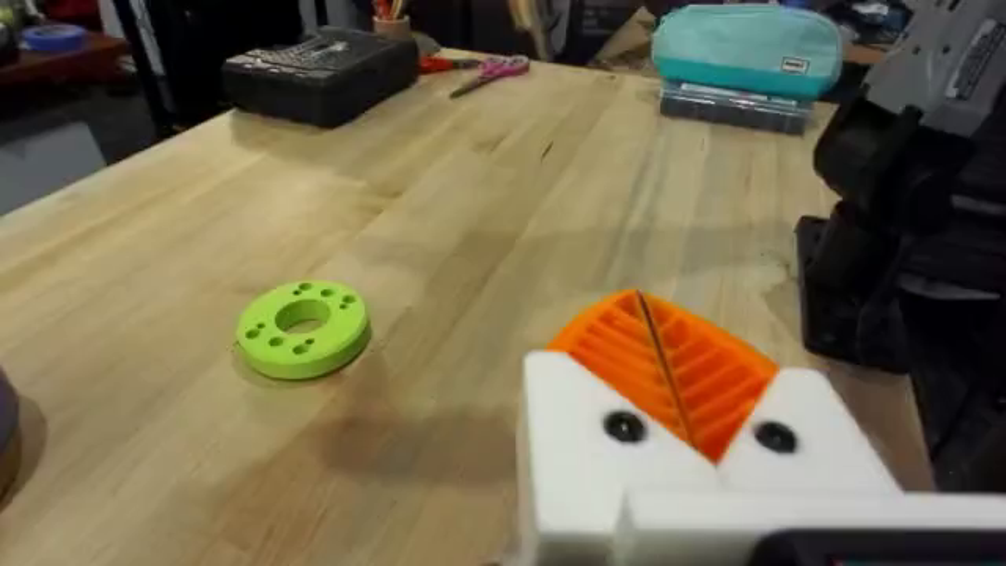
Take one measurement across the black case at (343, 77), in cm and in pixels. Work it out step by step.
Real span ≈ 25.8 cm
Edge pixels: (223, 77), (415, 77)
Span in the image = 415 - 223 = 192 px
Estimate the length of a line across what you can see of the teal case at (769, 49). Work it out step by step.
Real span ≈ 23.1 cm
Edge pixels: (655, 33), (841, 60)
Span in the image = sqrt((841 - 655)^2 + (60 - 33)^2) = 188 px
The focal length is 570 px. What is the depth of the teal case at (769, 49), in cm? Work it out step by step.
Depth = focal length * real span / span in the image = 570 * 23.1 / 188 = 70.0 cm
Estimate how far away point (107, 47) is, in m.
1.341
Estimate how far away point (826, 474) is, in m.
0.104
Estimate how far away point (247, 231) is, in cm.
52.4
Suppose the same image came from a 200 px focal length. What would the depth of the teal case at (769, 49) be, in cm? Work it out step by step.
Depth = focal length * real span / span in the image = 200 * 23.1 / 188 = 24.6 cm
